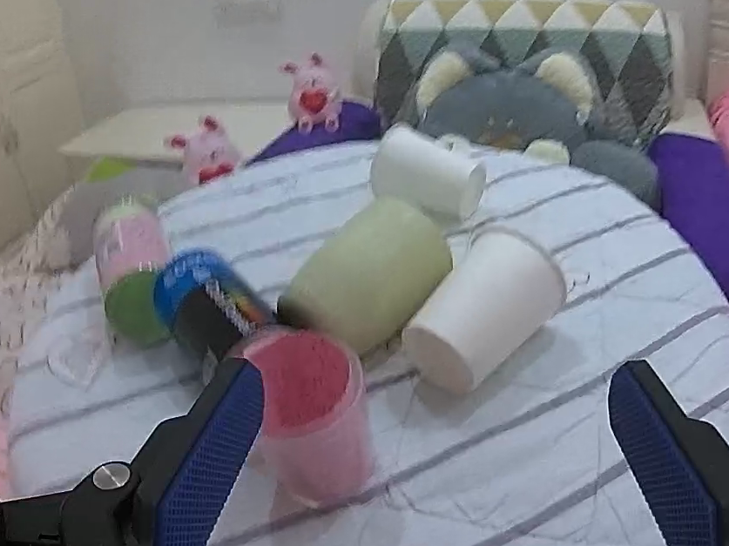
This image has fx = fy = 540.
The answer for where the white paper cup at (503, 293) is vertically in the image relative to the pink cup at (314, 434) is up.
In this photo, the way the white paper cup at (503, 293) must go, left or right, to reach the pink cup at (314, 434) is left.
